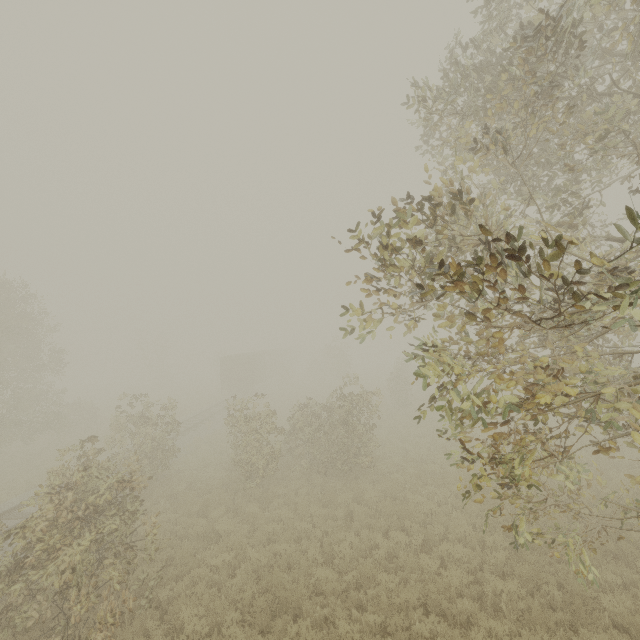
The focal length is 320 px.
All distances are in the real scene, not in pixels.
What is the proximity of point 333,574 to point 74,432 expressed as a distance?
2872cm

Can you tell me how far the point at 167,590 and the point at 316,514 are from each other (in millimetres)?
5038

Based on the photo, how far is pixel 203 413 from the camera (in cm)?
2967

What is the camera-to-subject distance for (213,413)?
28.2 metres

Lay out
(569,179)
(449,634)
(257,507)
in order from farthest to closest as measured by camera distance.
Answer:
(257,507) → (569,179) → (449,634)

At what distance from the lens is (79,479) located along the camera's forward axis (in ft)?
27.9

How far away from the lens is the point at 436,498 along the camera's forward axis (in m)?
12.3

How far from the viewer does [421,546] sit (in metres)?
10.2

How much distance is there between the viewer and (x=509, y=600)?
24.7 feet

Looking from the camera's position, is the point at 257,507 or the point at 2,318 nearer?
the point at 257,507

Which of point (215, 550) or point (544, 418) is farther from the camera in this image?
point (215, 550)

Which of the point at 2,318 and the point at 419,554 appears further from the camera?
the point at 2,318

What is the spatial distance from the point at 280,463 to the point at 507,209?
16.7m

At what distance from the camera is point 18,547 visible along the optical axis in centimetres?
695

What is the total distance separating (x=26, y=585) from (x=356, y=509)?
9.31m

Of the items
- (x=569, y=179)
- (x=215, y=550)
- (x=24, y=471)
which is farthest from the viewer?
(x=24, y=471)

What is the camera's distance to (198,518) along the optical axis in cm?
1153

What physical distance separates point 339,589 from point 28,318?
2293 cm

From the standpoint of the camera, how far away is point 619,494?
11.6m

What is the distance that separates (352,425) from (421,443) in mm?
6043

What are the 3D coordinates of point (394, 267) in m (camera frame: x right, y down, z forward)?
(0.90, -0.64, 3.87)

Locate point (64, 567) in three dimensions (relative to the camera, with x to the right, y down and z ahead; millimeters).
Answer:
(-5330, 5163, 6676)
